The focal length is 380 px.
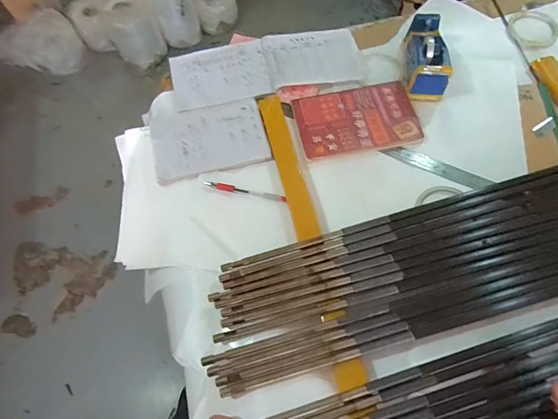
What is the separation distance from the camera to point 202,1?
202.7cm

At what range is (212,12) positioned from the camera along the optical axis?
2.069 metres

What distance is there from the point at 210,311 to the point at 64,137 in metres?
1.731

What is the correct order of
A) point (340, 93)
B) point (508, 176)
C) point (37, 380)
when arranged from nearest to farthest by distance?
point (508, 176) < point (340, 93) < point (37, 380)

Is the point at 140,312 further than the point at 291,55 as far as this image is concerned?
Yes

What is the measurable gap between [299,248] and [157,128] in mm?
333

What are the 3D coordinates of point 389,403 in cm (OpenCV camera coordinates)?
(12.9, 22.6, 43.8)

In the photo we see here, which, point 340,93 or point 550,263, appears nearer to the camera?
point 550,263

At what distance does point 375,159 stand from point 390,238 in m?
0.152

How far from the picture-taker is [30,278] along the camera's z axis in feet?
5.016

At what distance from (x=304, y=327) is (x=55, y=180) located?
1.799m

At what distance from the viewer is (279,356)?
475 millimetres

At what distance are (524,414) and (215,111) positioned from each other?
24.31 inches

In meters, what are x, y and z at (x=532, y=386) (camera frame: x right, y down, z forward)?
(0.298, 0.208, 0.442)

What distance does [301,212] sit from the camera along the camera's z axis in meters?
0.577

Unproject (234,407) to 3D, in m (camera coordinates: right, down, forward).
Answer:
(-0.056, 0.248, 0.473)

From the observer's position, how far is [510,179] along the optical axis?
1.899 feet

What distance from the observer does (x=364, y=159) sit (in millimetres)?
617

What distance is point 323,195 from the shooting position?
0.591m

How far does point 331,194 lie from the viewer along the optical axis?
1.941ft

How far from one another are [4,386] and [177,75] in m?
1.369

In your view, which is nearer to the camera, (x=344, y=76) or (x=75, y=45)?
(x=344, y=76)

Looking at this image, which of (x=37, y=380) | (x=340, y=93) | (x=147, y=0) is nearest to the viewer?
(x=340, y=93)
